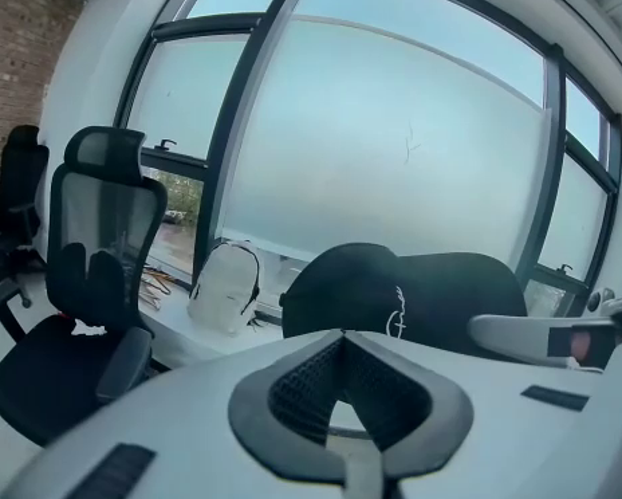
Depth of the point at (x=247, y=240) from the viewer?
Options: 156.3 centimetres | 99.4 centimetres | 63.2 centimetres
99.4 centimetres
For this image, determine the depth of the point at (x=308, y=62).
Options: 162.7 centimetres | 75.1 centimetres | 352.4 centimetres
75.1 centimetres
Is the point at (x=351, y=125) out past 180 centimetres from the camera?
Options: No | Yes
No
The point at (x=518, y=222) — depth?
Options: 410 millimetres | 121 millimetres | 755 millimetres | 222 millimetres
755 millimetres
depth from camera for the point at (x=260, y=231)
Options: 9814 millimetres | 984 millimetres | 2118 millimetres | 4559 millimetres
984 millimetres
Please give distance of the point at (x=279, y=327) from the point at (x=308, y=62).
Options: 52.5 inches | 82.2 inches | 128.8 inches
52.5 inches
